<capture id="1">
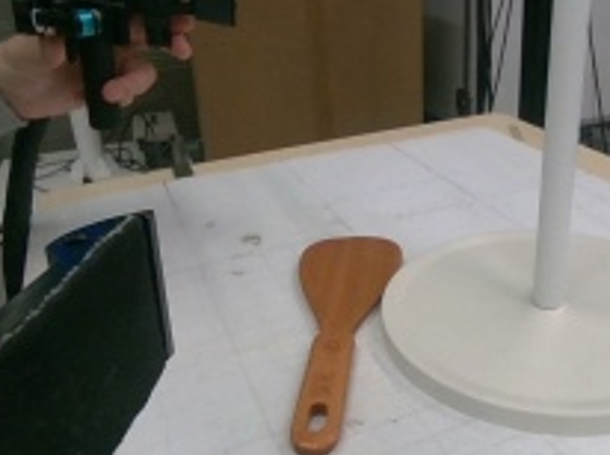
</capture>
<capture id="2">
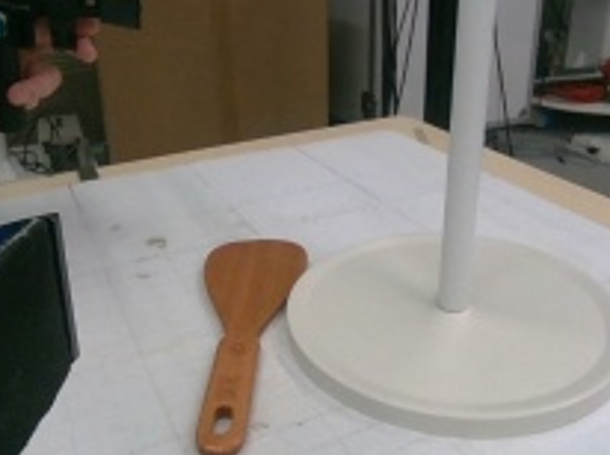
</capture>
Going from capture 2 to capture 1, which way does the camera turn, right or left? Left
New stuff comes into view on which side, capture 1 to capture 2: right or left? Right
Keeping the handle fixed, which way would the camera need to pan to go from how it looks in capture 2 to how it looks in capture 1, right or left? Left
